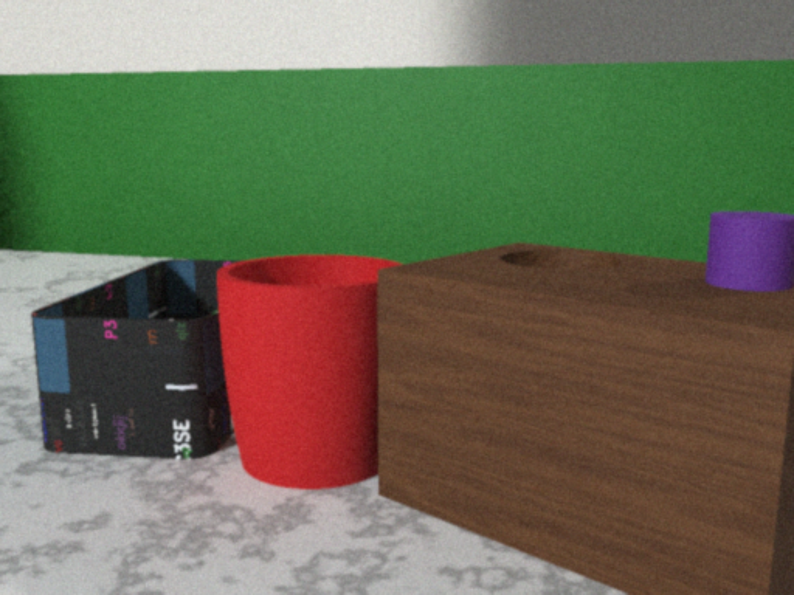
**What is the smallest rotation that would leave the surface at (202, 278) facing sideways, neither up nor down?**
~0 degrees

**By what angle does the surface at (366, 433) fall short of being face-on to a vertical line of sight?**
~82 degrees

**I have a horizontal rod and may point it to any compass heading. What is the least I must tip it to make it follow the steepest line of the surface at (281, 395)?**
~86 degrees

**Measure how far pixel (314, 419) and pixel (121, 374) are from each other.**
~7.9 cm

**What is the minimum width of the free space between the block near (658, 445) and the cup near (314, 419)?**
~0.5 cm

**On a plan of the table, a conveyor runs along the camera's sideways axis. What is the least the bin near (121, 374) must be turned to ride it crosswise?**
~7 degrees

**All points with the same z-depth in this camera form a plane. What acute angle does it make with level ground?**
~78 degrees

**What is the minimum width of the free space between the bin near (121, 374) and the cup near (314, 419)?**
~0.5 cm

